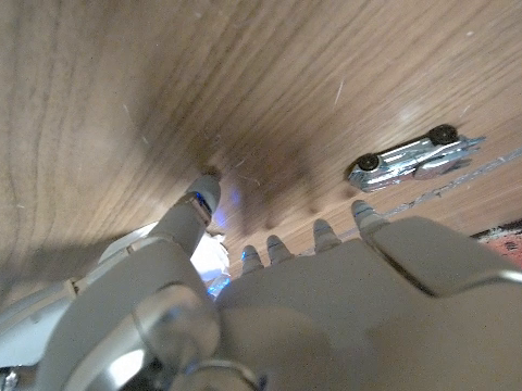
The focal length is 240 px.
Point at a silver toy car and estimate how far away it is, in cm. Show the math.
Location: (414, 160)
Endpoints: (409, 142), (423, 178)
Span in pixels = sqrt((423 - 409)^2 + (178 - 142)^2) = 39 px
Real span ≈ 2.6 cm
Distance from the camera = focal length * real span / span in pixels = 240 * 2.6 / 39 = 16.0 cm
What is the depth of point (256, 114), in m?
0.118
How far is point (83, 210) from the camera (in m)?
0.156
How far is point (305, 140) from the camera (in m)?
0.141
